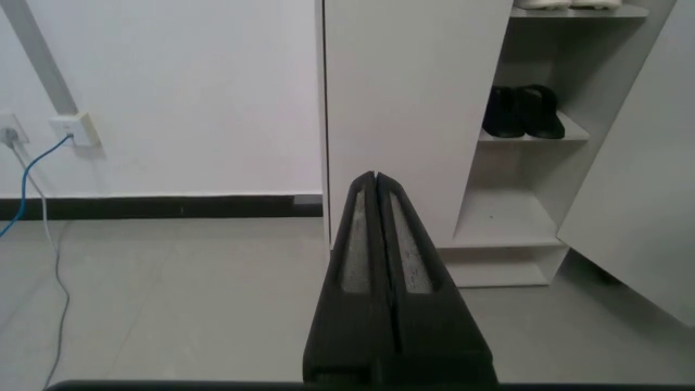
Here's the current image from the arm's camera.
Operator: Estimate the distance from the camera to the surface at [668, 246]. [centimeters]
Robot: Roughly 51.8 centimeters.
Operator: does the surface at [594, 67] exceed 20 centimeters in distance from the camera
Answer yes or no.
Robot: yes
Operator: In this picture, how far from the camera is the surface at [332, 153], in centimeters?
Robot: Somewhere near 52.2 centimeters.
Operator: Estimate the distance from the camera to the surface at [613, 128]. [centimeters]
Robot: 53.4 centimeters, roughly.
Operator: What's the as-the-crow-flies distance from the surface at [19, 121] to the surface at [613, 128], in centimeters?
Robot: My estimate is 111.1 centimeters.
